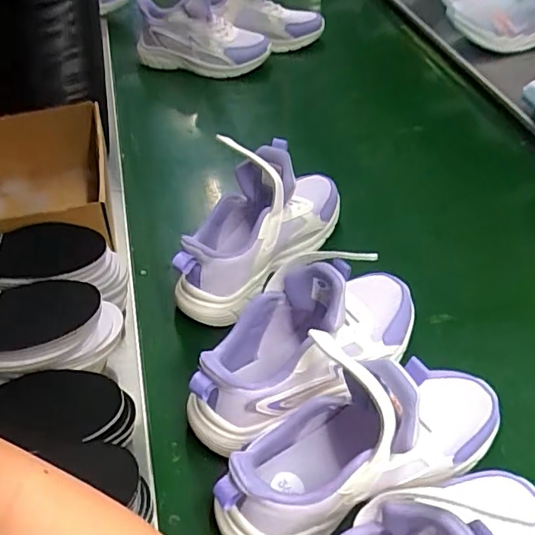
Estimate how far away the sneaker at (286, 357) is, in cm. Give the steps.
Opposite edges: (186, 415), (409, 288)
Actual size parallel to the image plane ~ 23.1 cm
Apparent size = sqrt((409 - 186)**2 + (415 - 288)**2) = 257 px
Focal length ~ 540 px
Distance from the camera = focal length * actual size / apparent size = 540 * 23.1 / 257 = 48.5 cm
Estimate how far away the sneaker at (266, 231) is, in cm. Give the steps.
Opposite edges: (283, 139), (216, 327)
Actual size parallel to the image plane ~ 22.3 cm
Apparent size = sqrt((283 - 216)**2 + (327 - 139)**2) = 200 px
Distance from the camera = focal length * actual size / apparent size = 540 * 22.3 / 200 = 60.2 cm
